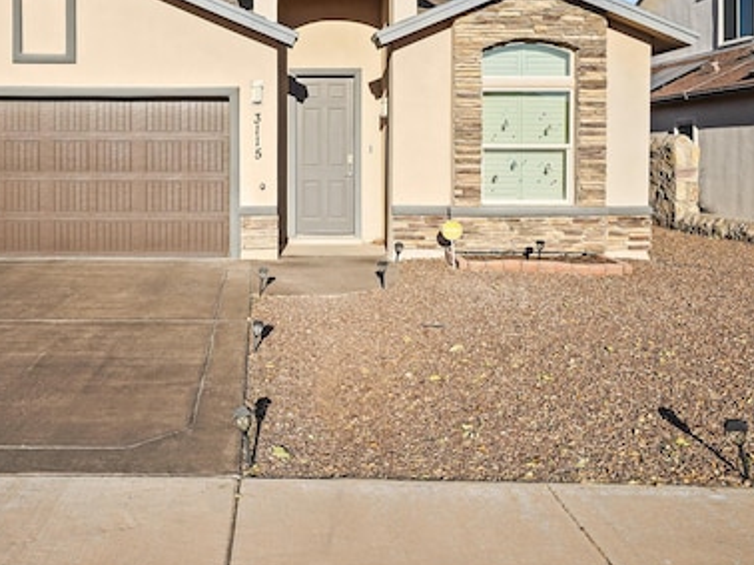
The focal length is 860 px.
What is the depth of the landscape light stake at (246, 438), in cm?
481.6
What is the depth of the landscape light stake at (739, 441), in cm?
454.3
